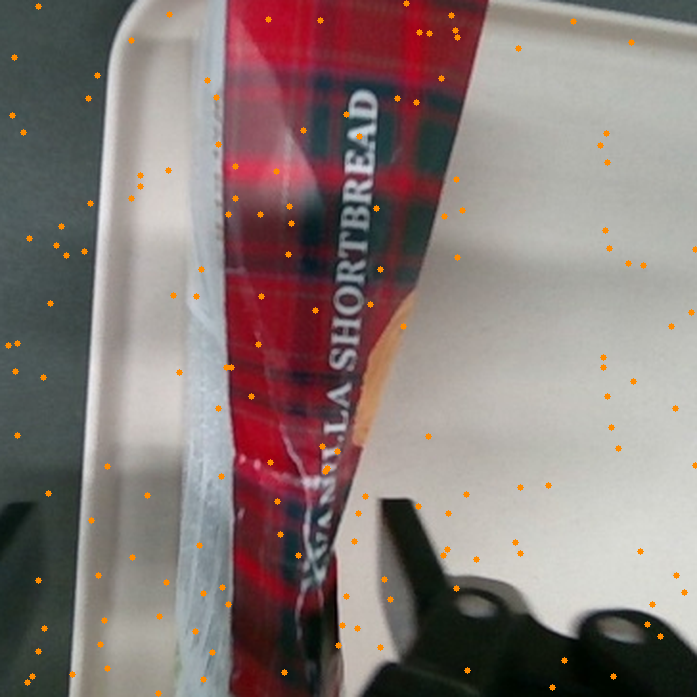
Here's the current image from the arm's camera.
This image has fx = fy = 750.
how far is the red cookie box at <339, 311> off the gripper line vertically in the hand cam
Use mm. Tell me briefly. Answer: Offset is 55 mm up.
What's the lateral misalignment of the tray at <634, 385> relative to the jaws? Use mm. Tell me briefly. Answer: About 138 mm to the right, I think.
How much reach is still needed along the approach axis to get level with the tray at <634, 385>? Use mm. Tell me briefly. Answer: Roughly 84 mm.
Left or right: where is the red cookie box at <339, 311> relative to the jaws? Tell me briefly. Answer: Right, that's it.
